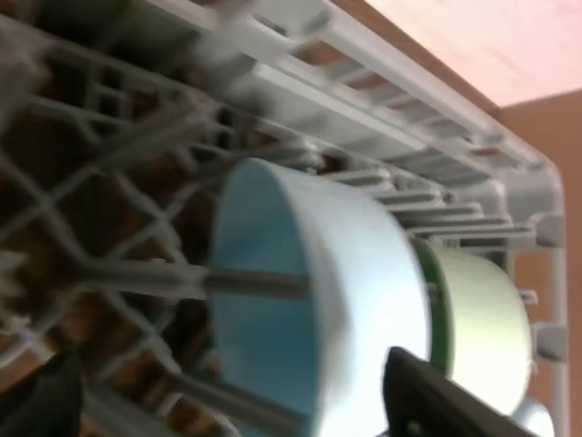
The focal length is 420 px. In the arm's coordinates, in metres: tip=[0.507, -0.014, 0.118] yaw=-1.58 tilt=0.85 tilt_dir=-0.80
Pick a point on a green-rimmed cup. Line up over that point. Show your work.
Green-rimmed cup: pixel (481, 330)
Where the gripper would land: (64, 334)
Error right in the picture ≈ 0.186 m
Error up in the picture ≈ -0.001 m
Picture right, in the arm's axes = (cos(yaw), sin(yaw)) = (cos(-1.58), sin(-1.58)) = (-0.009, -1.000)
Picture up, in the arm's axes = (-sin(yaw), cos(yaw)) = (1.000, -0.009)
Move = error right × picture right + error up × picture up = 0.186 × (-0.009, -1.000) + (-0.001) × (1.000, -0.009) = (-0.003, -0.186) m
Goal = tip + move = (0.507, -0.014) + (-0.003, -0.186) = (0.504, -0.200) m
Length of the move = √((-0.003)² + (-0.186)²) = 0.186 m
Lined up to begin with (within 0.02 m)? 0.186 ≥ 0.02, so no
